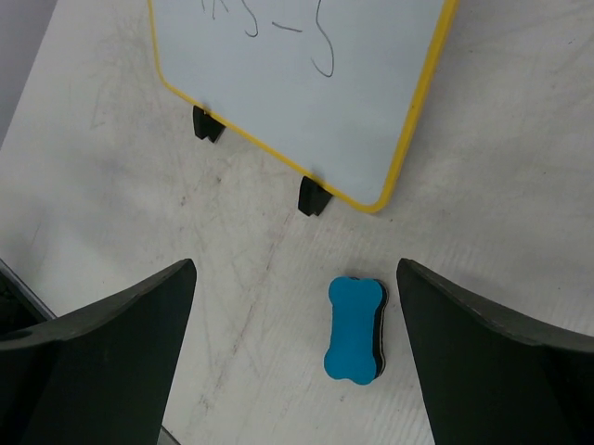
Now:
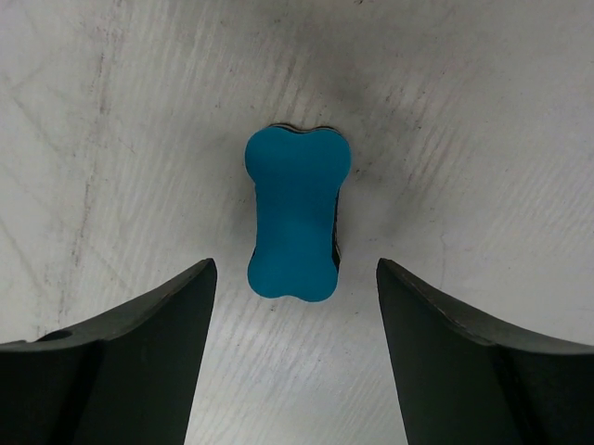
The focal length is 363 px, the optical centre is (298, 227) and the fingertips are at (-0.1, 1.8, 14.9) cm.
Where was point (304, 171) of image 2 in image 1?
[358, 299]
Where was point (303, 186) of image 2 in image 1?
[357, 307]
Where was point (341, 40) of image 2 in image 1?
[383, 237]
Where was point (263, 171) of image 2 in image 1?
[337, 298]
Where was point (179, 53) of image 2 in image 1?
[306, 243]
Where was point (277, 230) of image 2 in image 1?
[342, 333]
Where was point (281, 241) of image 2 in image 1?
[343, 341]
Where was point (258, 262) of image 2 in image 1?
[330, 355]
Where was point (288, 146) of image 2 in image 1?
[351, 286]
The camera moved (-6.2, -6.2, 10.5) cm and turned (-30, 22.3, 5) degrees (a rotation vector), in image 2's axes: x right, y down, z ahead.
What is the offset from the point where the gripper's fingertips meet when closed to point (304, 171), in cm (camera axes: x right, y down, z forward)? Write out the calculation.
In image 1: (358, 299)
Lens distortion: small
Corrected for the turn = (358, 299) rotated by (30, -22.3, -5) degrees = (208, 102)
Parallax in x = 208 - 304 = -96 px
Pixels from centre = 208 - 298 = -90 px
Depth = (focal length × move right - pixels from centre × move ahead) / parallax = (363 × (-6.2) - (-90) × 10.5) / (-96) = (-2250.6 - (-945)) / (-96) = -1305.6 / (-96) = 13.6 cm
Right of the camera = (x - centre x) × depth / focal length = (304 - 298) × 13.6 / 363 = 0.2 cm
Down from the camera = (y - centre y) × depth / focal length = (171 - 227) × 13.6 / 363 = -2.1 cm
From the fingertips = (right, down, depth) - fingertips = (0.2, -2.1, 13.6) - (-0.1, 1.8, 14.9) = (0.3, -3.9, -1.3) cm
Between the fingers? no
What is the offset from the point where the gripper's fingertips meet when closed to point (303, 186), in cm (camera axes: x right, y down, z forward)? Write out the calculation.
In image 1: (357, 307)
Lens distortion: small
Corrected for the turn = (357, 307) rotated by (30, -22.3, -5) degrees = (208, 110)
Parallax in x = 208 - 303 = -95 px
Pixels from centre = 208 - 298 = -90 px
Depth = (focal length × move right - pixels from centre × move ahead) / parallax = (363 × (-6.2) - (-90) × 10.5) / (-95) = (-2250.6 - (-945)) / (-95) = -1305.6 / (-95) = 13.7 cm
Right of the camera = (x - centre x) × depth / focal length = (303 - 298) × 13.7 / 363 = 0.2 cm
Down from the camera = (y - centre y) × depth / focal length = (186 - 227) × 13.7 / 363 = -1.5 cm
From the fingertips = (right, down, depth) - fingertips = (0.2, -1.5, 13.7) - (-0.1, 1.8, 14.9) = (0.3, -3.3, -1.2) cm
Between the fingers? no
